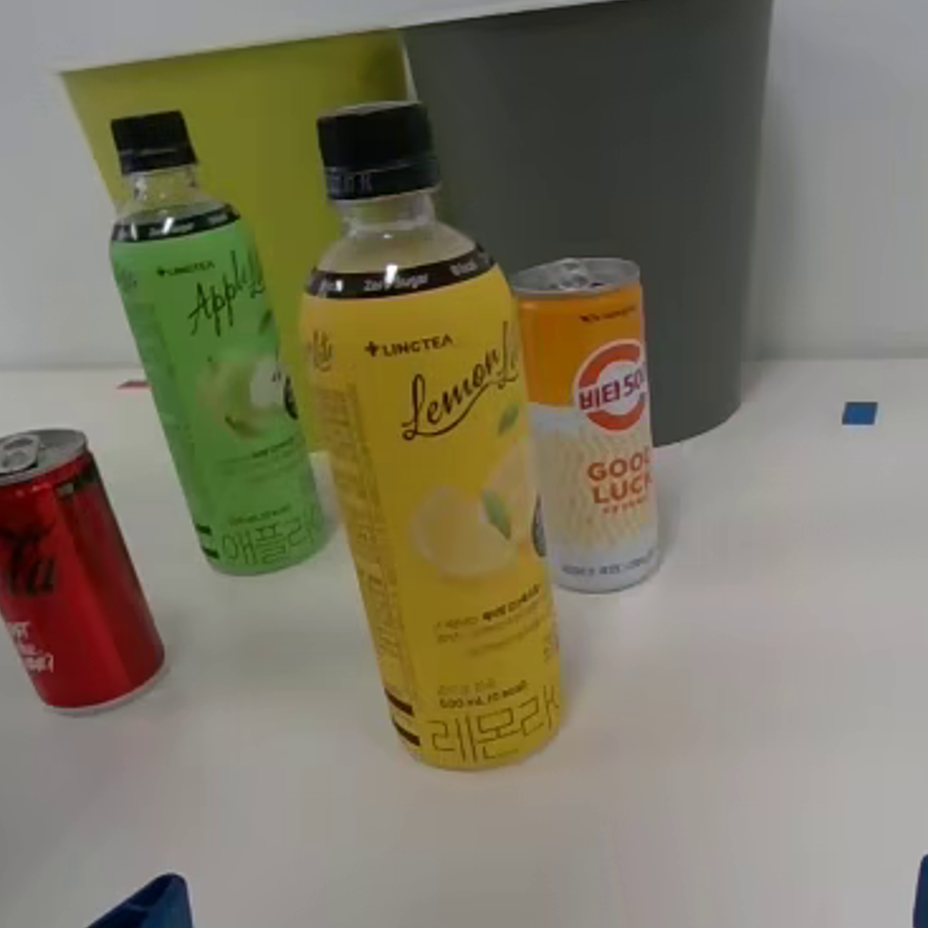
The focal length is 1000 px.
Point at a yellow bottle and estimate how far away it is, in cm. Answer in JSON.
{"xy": [413, 360], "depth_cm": 26.9}
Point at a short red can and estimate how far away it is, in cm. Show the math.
Pixel: (46, 534)
Opposite edges: (3, 437), (120, 701)
Span in pixels = sqrt((120 - 3)^2 + (701 - 437)^2) = 289 px
Physical span: about 11.3 cm
Distance from the camera = focal length * physical span / span in pixels = 1000 * 11.3 / 289 = 39.1 cm
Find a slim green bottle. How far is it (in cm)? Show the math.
Pixel: (193, 292)
Opposite edges: (140, 118), (280, 567)
Span in pixels = sqrt((280 - 140)^2 + (567 - 118)^2) = 470 px
Physical span: about 20.5 cm
Distance from the camera = focal length * physical span / span in pixels = 1000 * 20.5 / 470 = 43.6 cm
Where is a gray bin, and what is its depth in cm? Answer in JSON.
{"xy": [658, 135], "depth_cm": 48.1}
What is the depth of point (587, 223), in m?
0.504
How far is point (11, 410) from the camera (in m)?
0.784
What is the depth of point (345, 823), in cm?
33.1
